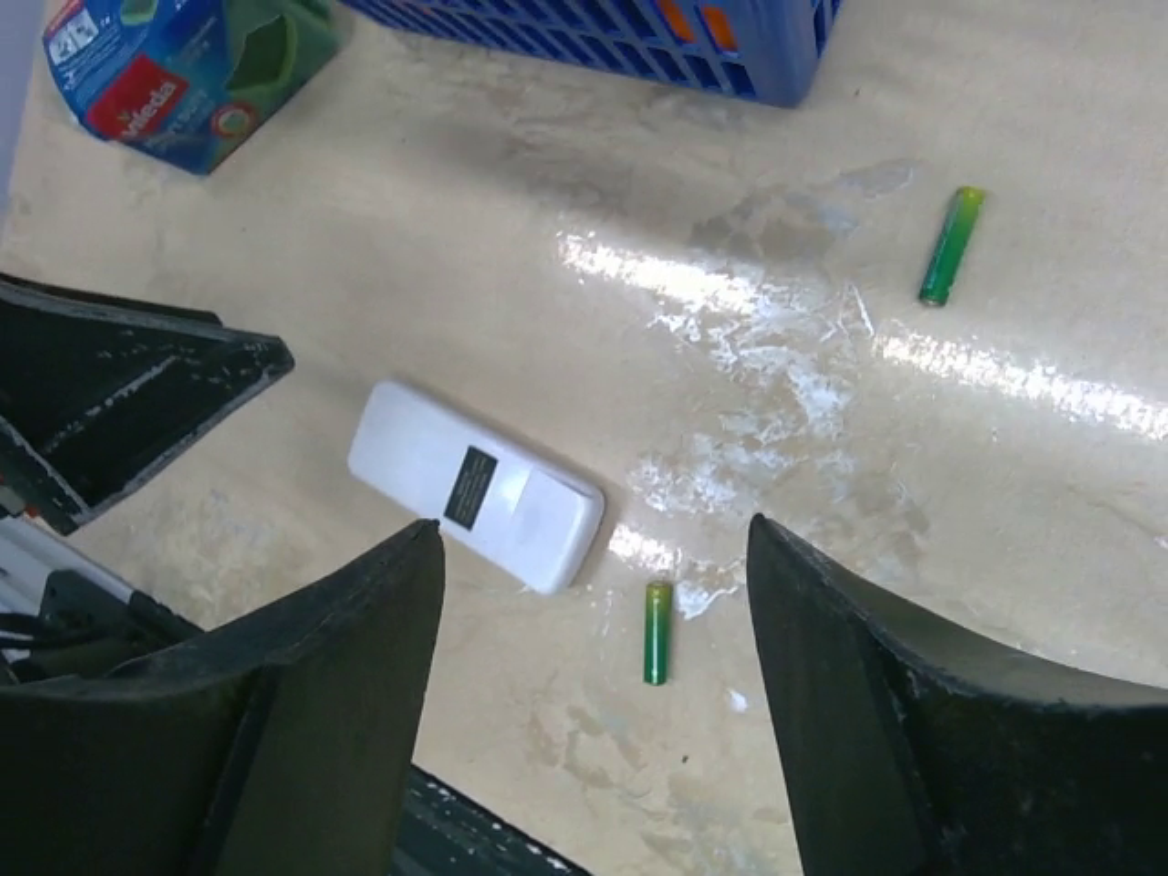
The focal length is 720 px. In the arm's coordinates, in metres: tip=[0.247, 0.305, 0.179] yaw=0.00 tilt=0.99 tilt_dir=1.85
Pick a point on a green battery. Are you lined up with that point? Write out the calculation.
Green battery: at (968, 201)
Going straight down, the gripper lands at: (753, 511)
Offset right in the image ≈ 0.084 m
Offset up in the image ≈ 0.115 m
Image right, in the arm's axes = (cos(yaw), sin(yaw)) = (cos(0.00), sin(0.00)) = (1.000, 0.000)
Image up, in the arm's axes = (-sin(yaw), cos(yaw)) = (0.000, 1.000)
Move = offset right × image right + offset up × image up = 0.084 × (1.000, 0.000) + 0.115 × (0.000, 1.000) = (0.084, 0.115) m
Target = tip + move = (0.247, 0.305) + (0.084, 0.115) = (0.331, 0.420) m
Distance to move = √(0.084² + 0.115²) = 0.142 m
Lined up (within 0.02 m)? 0.142 ≥ 0.02, so no
